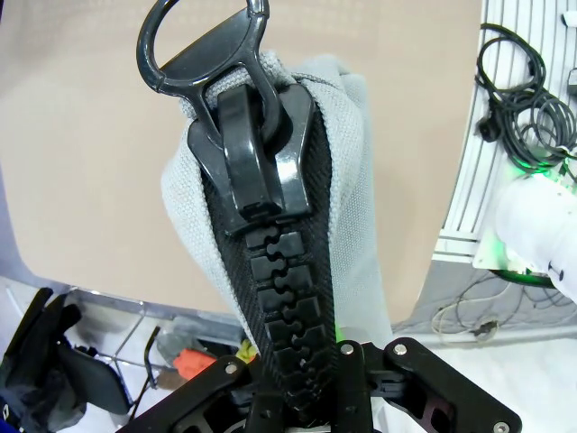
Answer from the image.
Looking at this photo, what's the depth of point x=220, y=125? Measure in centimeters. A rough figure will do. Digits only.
8

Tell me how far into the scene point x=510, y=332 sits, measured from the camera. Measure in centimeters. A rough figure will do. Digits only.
152

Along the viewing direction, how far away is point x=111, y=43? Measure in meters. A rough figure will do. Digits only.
0.28

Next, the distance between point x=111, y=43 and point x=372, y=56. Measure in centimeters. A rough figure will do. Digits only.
28

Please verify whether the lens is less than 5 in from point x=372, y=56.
nope

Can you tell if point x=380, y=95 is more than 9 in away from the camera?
yep

